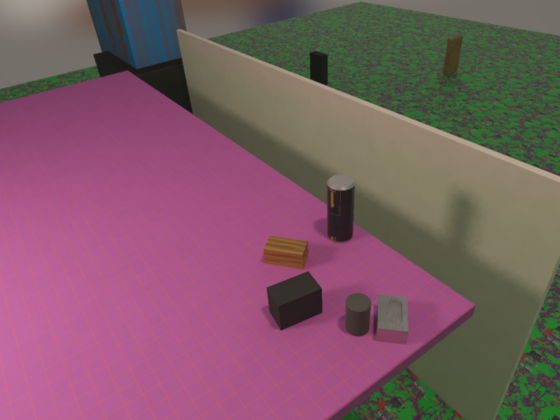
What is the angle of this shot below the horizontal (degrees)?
36
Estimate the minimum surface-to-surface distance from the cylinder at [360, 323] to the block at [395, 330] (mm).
11
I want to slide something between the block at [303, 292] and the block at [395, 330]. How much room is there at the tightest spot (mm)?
90
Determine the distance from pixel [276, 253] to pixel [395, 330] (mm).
264
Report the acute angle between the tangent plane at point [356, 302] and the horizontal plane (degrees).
0
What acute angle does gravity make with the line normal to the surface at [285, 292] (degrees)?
0
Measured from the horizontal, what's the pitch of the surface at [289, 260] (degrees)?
90
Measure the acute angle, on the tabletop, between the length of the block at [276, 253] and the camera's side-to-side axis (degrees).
17
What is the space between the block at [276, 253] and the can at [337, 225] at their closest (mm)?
63
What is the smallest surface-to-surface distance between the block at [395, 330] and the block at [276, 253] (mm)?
157
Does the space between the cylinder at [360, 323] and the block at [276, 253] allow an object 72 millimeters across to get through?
yep
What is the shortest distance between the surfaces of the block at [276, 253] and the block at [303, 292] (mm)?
65
